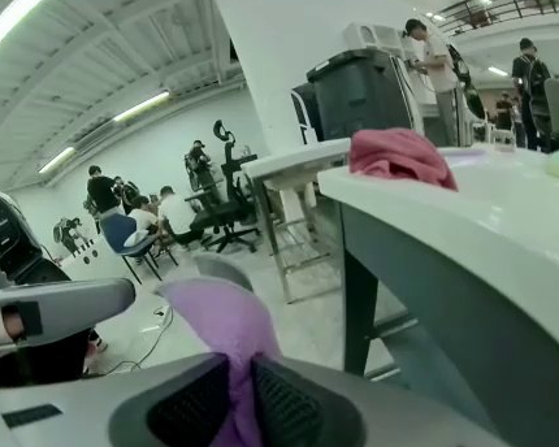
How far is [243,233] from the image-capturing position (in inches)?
79.04

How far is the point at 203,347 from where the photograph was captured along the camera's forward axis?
33.91 inches

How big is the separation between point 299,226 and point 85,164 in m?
5.043

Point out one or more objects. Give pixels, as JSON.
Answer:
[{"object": "cloth", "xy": [224, 320]}]

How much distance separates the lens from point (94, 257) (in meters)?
1.773

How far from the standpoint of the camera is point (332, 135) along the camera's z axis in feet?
4.613

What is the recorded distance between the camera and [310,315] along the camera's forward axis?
96.4 centimetres

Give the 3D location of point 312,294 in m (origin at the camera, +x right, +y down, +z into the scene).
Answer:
(0.204, 0.412, 1.107)

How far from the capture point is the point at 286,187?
37.27 inches

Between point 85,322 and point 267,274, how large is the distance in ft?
4.475

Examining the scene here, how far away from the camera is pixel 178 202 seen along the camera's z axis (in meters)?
2.110

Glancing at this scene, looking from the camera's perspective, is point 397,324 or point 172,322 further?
point 172,322

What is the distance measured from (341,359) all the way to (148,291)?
1.728 metres

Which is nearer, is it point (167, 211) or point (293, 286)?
point (293, 286)

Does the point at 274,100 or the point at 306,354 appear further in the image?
the point at 274,100

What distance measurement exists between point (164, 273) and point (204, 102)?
3.695m

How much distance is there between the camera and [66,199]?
313.2cm

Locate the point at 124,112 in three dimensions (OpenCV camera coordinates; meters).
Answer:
(-2.711, -2.187, 2.750)
